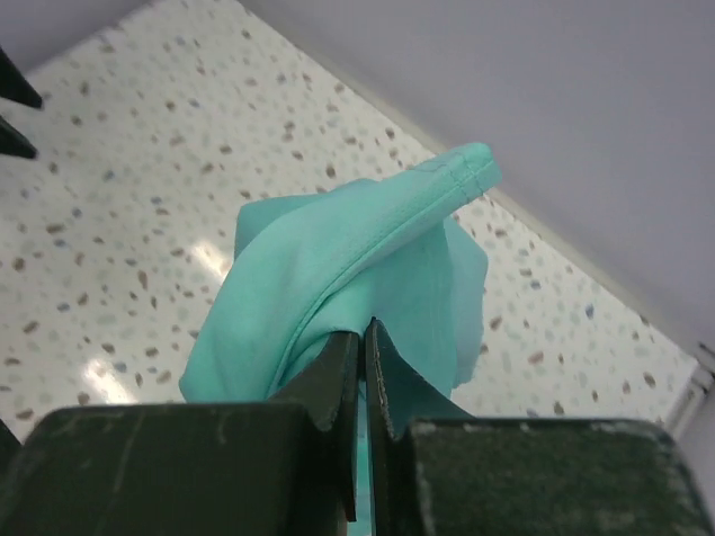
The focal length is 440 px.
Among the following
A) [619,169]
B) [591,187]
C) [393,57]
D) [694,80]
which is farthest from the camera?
[393,57]

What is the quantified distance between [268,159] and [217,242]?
0.163 metres

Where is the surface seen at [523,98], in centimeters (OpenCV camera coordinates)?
(21.9, -22.4, 58.1)

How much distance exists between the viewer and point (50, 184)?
0.677 m

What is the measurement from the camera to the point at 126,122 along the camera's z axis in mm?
728

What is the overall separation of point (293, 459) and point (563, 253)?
733 mm

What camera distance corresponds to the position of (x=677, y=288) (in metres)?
0.611

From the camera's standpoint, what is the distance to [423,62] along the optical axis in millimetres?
661

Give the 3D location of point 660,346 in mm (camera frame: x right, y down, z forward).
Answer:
(451, 116, 641)

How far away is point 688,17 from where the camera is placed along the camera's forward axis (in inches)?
15.56

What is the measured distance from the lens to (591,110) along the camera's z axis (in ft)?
1.717

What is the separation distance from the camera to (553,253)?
2.256 ft

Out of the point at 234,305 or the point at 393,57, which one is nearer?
the point at 234,305

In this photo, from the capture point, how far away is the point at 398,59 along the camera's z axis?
0.692 meters

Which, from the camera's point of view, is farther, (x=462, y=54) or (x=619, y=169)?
(x=462, y=54)

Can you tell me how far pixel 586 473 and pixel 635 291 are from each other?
0.751m

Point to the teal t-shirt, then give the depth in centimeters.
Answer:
(337, 258), 13.8 centimeters

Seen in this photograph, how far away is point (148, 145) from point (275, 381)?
69.6cm
